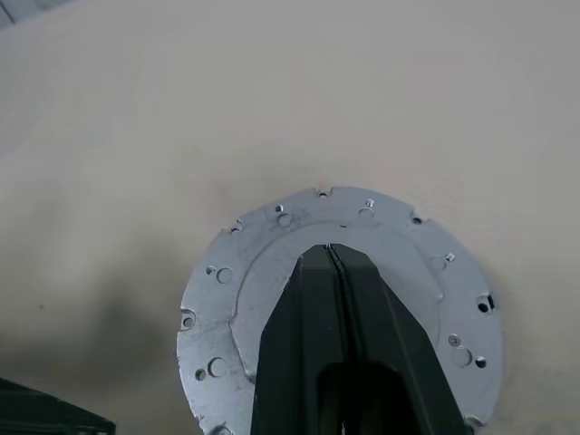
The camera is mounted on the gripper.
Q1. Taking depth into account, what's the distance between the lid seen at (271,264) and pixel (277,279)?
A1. 0.6 centimeters

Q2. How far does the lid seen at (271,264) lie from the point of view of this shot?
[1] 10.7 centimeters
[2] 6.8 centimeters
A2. [1]

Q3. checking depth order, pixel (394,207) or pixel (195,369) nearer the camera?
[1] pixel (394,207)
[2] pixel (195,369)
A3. [2]

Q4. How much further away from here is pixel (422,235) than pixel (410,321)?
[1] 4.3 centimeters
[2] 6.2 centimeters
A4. [1]

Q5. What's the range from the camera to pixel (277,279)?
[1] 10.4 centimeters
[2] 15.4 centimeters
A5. [1]

